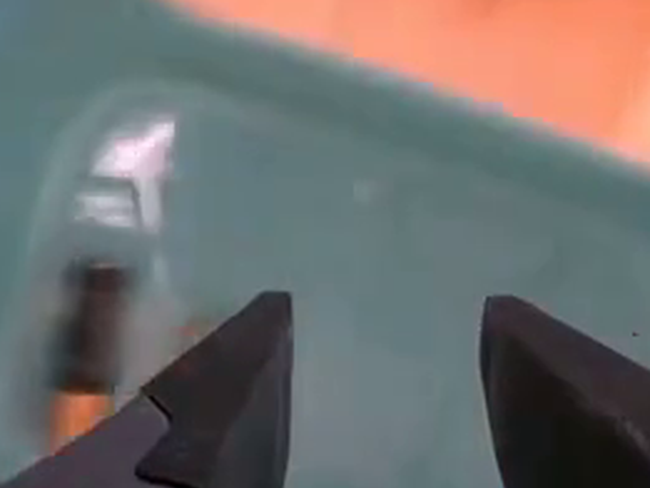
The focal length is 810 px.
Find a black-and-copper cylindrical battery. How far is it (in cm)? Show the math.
Pixel: (83, 369)
Edges: (56, 354), (118, 362)
Apparent size = √((118 − 56)² + (362 − 354)²) = 63 px
Actual size ≈ 1.6 cm
Distance from the camera = focal length × actual size / apparent size = 810 × 1.6 / 63 = 20.6 cm
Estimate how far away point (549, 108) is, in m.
0.22
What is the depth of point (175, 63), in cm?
20.6
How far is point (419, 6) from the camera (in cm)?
21.7
